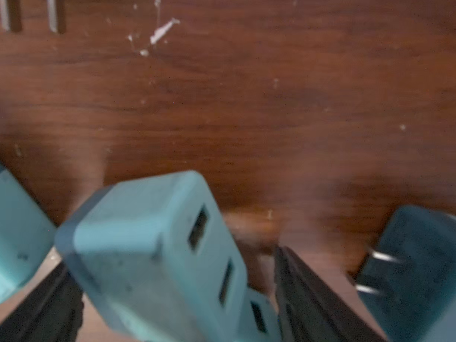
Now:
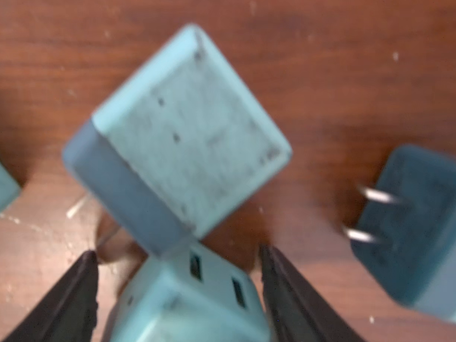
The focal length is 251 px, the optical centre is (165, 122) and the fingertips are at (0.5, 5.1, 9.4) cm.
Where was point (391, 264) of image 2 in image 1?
[393, 314]
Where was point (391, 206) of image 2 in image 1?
[394, 263]
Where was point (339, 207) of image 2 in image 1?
[347, 253]
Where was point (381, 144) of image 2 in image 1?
[387, 202]
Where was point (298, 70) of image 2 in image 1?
[314, 137]
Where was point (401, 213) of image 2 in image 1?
[403, 269]
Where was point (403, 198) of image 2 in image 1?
[405, 258]
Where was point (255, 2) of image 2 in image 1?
[278, 78]
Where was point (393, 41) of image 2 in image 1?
[401, 115]
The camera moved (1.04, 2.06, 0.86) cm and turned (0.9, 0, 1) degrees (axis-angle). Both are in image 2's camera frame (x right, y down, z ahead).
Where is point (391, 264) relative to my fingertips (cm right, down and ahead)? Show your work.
In image 1: (393, 314)
Lens distortion: small, but non-square pixels can throw off triangulation
Depth ≈ 7.7 cm
Right of the camera ≈ 6.9 cm
Down from the camera ≈ 4.1 cm
From the fingertips = (right, down, depth) - fingertips = (6.9, 4.1, 7.7) - (0.5, 5.1, 9.4) = (6.4, -1.0, -1.7) cm
Between the fingers? no
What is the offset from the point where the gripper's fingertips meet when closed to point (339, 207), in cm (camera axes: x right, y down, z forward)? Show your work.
In image 1: (347, 253)
Lens distortion: small, but non-square pixels can throw off triangulation
Depth ≈ 9.0 cm
Right of the camera ≈ 6.2 cm
Down from the camera ≈ 2.8 cm
From the fingertips = (right, down, depth) - fingertips = (6.2, 2.8, 9.0) - (0.5, 5.1, 9.4) = (5.7, -2.3, -0.4) cm
Between the fingers? no
